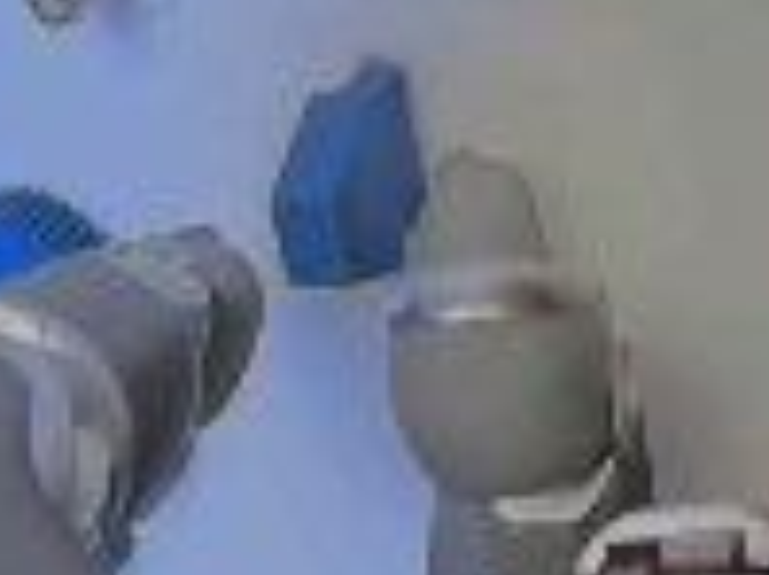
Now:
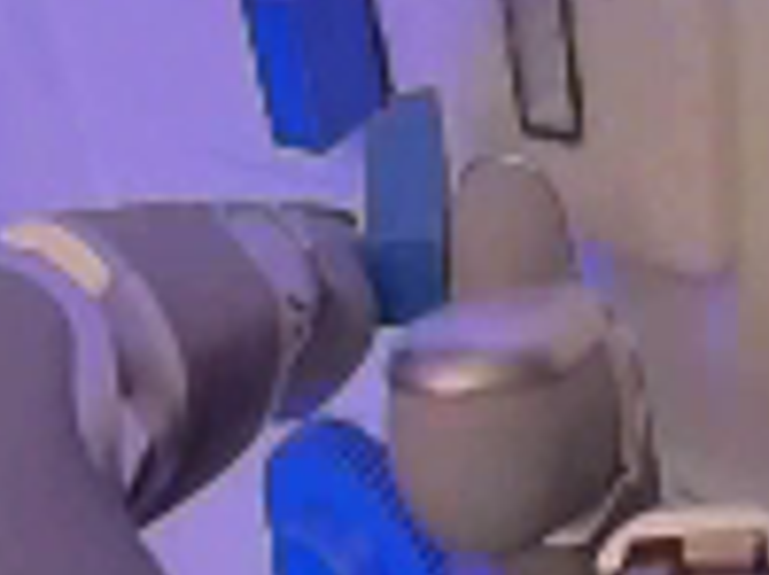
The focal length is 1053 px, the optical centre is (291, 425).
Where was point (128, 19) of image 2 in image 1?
out of view
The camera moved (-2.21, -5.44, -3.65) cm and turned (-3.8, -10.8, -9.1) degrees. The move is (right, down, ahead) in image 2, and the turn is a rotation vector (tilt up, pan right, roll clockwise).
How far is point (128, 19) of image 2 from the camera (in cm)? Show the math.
In image 1: out of view, so can't triangulate
Estimated depth ≈ 22.2 cm
